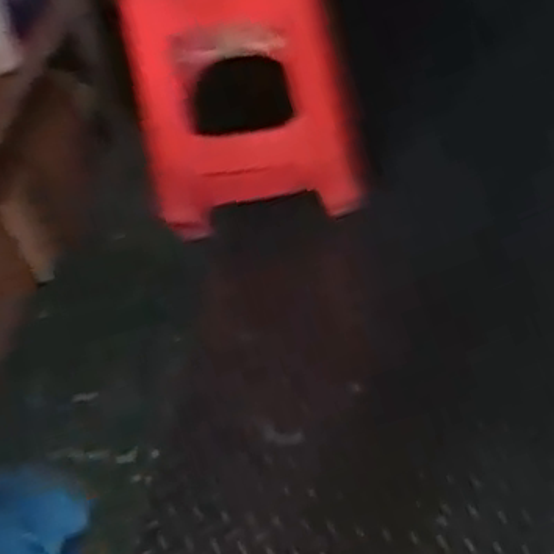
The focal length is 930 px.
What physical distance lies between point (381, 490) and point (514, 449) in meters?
0.21

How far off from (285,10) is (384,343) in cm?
56.2

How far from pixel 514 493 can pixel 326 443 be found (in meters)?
0.30

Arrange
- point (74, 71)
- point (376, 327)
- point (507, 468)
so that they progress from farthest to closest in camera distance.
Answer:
point (74, 71) → point (376, 327) → point (507, 468)

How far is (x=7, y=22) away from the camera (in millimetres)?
1528

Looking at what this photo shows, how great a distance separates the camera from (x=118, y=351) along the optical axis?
1.57 metres

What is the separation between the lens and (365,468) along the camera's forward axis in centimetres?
146.7

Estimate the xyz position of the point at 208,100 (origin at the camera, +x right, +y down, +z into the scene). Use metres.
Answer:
(-0.111, -0.293, 1.562)

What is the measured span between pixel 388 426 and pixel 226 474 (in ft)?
0.86

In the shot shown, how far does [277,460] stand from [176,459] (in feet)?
0.52

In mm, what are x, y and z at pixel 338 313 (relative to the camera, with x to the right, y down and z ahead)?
(106, 62, 1586)

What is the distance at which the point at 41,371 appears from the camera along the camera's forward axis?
1.54 meters

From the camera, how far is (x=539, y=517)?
1.37m

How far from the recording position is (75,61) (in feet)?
5.85

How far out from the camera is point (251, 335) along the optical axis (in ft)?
5.23

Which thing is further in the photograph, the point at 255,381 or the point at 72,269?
the point at 72,269

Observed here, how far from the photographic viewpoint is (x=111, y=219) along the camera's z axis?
1889mm

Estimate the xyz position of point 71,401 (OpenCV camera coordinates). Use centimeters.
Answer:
(-32.0, 19.5, 154.1)

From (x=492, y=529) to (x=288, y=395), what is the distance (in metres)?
0.39

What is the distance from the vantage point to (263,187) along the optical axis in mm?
1689

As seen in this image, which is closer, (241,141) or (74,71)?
(241,141)

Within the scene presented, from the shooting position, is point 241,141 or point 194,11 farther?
point 241,141

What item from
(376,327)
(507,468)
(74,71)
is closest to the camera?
(507,468)
